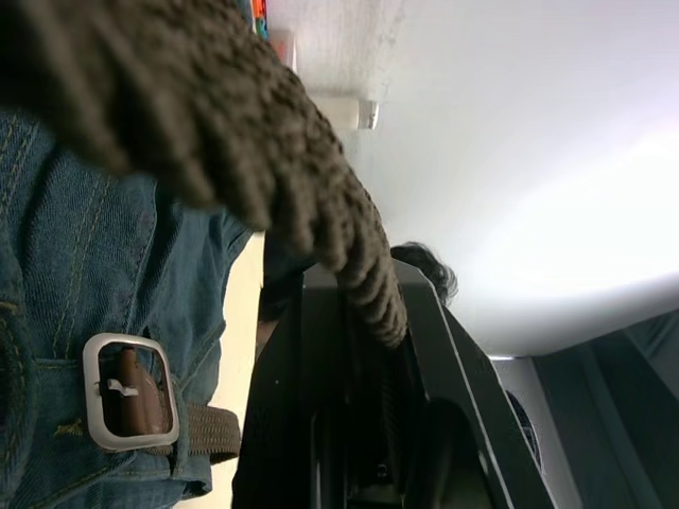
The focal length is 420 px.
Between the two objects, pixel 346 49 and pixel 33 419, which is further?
pixel 346 49

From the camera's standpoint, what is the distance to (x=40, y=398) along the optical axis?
10.6 centimetres

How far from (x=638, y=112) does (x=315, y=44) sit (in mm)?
684

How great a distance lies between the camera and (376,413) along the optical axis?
0.201ft

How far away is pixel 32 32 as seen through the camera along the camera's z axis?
3.9 centimetres

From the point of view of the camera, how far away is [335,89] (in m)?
0.762

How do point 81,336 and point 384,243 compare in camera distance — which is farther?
point 81,336

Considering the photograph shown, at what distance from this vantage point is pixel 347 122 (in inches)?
31.75

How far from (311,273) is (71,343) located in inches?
3.54

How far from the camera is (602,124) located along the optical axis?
2.881 ft

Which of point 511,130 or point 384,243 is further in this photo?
point 511,130

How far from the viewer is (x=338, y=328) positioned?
65 millimetres

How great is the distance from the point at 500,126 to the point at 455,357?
90.8cm

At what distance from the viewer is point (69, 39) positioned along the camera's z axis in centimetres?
3.4

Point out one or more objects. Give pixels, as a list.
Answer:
- silver buckle (125,389)

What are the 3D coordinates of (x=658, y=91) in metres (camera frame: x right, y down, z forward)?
(0.631, -0.320, 0.820)

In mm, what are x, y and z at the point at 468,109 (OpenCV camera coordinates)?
(253, -282, 821)
